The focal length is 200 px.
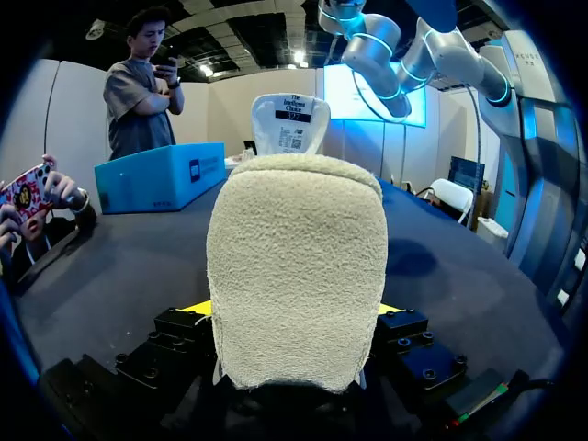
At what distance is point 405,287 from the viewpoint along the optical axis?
0.559 feet

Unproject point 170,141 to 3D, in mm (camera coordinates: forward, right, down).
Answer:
(692, -550, -379)

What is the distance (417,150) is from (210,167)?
230.6cm

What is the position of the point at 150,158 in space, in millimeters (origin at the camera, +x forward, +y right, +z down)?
(310, -298, -139)

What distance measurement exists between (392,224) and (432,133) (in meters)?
2.38

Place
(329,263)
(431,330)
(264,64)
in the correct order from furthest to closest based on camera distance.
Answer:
(264,64), (431,330), (329,263)

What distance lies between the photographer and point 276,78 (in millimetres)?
1927

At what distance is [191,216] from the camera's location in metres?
0.34

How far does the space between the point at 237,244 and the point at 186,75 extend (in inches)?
195.96

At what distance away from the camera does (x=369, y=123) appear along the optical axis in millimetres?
1861

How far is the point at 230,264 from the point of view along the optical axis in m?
0.05

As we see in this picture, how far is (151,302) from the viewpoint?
0.14 metres

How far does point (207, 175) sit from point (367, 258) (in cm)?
55.6

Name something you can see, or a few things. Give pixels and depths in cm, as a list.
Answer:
- tongue [289, 124]: 16.8 cm

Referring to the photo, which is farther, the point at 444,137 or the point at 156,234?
the point at 444,137

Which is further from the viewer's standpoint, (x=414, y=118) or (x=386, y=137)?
(x=386, y=137)

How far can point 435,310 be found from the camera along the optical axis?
0.439ft

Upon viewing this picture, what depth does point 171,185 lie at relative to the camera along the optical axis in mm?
341
